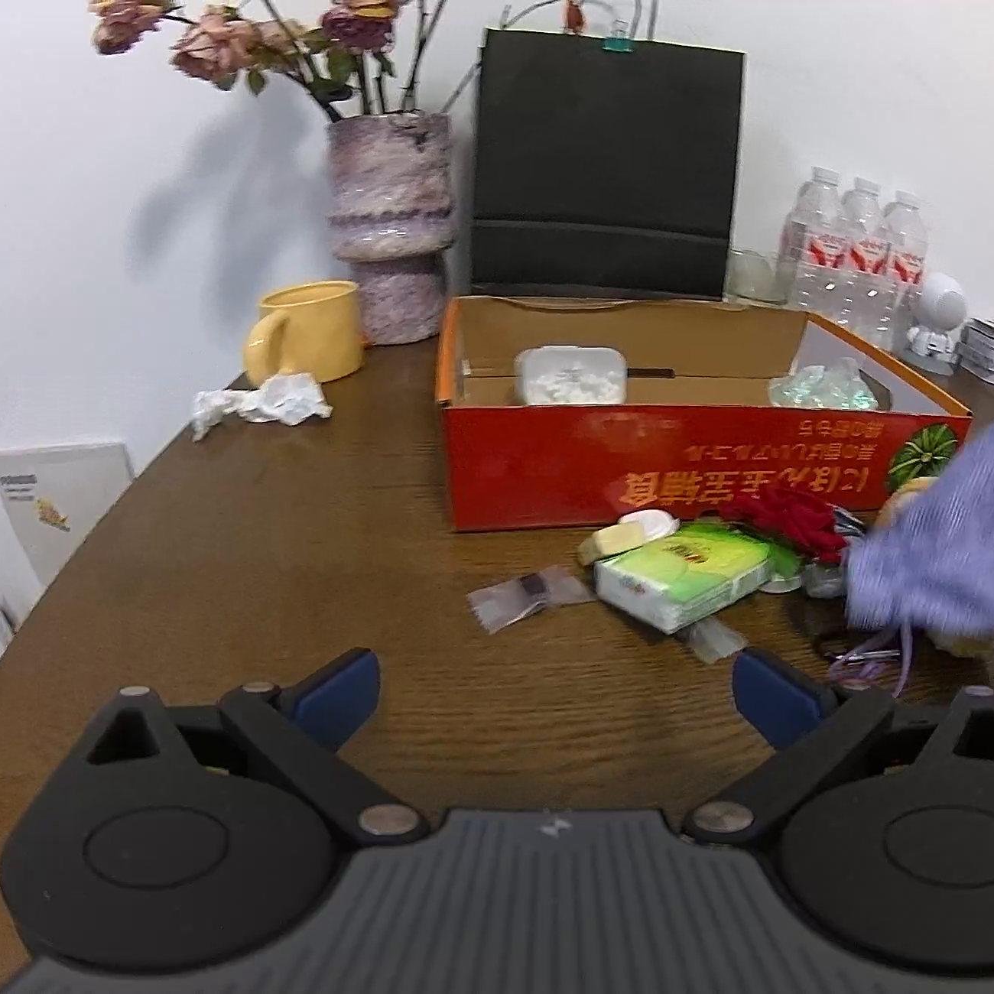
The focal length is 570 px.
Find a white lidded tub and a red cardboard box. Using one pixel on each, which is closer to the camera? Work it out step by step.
White lidded tub: at (573, 375), depth: about 34.8 cm
Red cardboard box: at (638, 467), depth: about 28.2 cm
Comparison: 28.2 < 34.8
Closer: red cardboard box
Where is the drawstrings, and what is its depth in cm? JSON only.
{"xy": [886, 658], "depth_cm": 22.3}
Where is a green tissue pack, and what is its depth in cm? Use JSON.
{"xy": [683, 578], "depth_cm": 22.6}
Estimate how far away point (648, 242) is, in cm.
50.5
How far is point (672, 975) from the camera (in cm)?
3.7
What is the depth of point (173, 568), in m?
0.26
